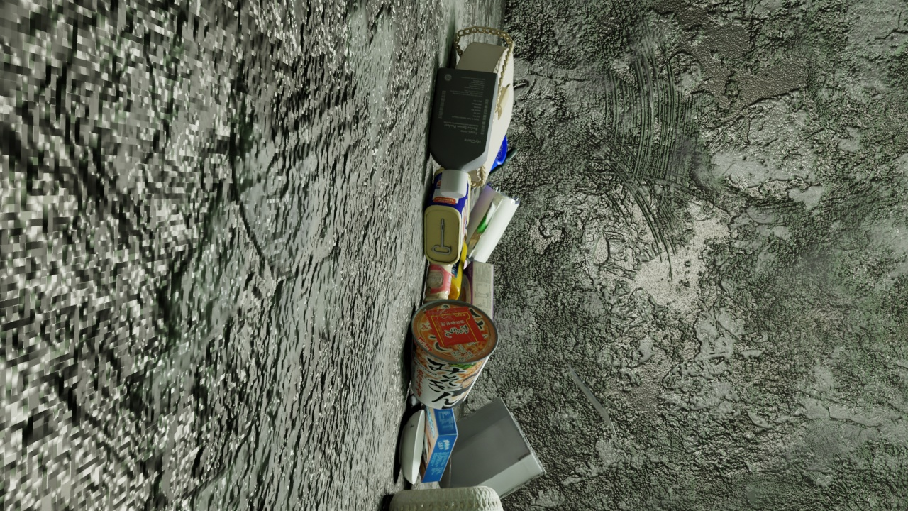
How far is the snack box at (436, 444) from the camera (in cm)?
100.8
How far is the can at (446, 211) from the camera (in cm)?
96.4
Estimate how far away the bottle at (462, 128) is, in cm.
90.0
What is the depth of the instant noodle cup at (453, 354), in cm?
93.5
